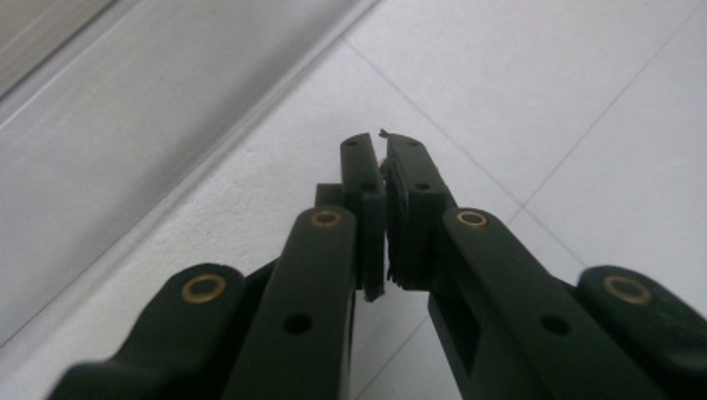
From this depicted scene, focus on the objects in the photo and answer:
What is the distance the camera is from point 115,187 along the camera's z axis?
0.12m

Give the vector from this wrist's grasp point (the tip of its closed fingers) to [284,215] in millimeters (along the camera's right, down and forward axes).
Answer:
(-29, 10, 18)

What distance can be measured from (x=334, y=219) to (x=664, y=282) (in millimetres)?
130

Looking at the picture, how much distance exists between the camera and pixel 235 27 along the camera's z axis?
0.437 feet

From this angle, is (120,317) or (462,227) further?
(120,317)

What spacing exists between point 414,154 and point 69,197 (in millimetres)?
116

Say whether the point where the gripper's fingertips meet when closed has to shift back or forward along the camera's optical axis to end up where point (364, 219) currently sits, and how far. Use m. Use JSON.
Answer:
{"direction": "back", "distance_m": 0.019}

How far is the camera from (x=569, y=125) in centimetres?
13.7

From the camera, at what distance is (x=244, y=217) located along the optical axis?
125 millimetres

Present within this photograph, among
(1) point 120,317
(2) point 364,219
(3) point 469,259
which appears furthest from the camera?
(1) point 120,317

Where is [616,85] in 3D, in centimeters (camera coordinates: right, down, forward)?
(10.2, -4.5, 14.0)

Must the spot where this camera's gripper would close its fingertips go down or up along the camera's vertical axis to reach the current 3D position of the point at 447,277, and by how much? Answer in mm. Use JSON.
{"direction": "down", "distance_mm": 22}

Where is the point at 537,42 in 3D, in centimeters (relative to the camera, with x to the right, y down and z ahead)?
(7.2, -6.2, 14.0)

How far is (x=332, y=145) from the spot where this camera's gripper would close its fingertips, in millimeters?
29

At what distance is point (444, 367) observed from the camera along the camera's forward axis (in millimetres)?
122

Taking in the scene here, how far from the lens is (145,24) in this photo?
0.13 m

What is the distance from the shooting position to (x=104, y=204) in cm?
12.3

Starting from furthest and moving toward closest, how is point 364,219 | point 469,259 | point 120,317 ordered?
point 120,317 → point 364,219 → point 469,259

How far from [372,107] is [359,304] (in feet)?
0.23

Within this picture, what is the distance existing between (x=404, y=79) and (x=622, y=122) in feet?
0.28

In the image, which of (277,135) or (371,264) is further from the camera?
(277,135)

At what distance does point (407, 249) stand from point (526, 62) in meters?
0.10

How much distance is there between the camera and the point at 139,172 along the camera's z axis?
0.410 ft

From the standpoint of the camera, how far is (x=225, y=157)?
12.7cm

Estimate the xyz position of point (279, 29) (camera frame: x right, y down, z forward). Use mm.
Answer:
(-28, -64, 134)

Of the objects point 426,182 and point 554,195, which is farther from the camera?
point 554,195

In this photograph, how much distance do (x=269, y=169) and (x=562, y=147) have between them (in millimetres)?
109
